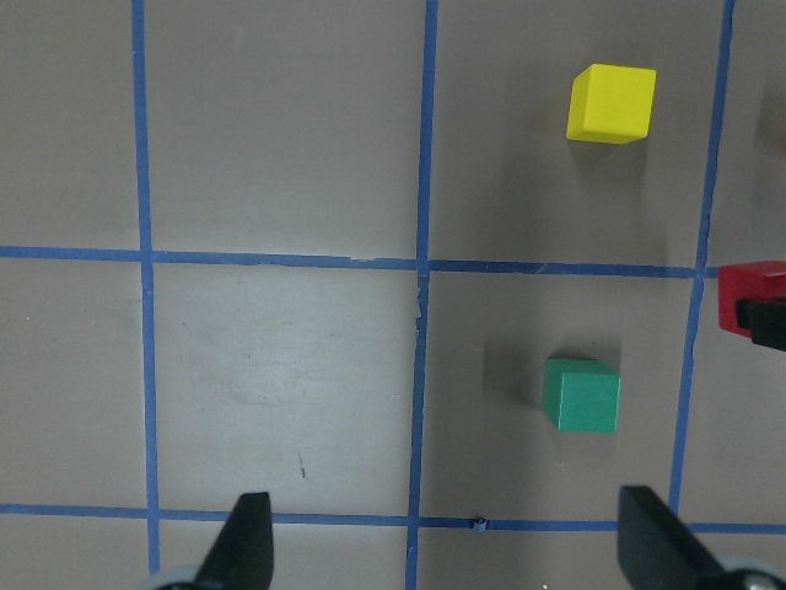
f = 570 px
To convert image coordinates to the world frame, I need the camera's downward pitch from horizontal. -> about 82 deg
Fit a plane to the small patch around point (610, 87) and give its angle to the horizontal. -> about 2 deg
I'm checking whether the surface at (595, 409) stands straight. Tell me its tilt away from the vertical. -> about 89 deg
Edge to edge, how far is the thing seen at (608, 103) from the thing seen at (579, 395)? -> about 18 cm
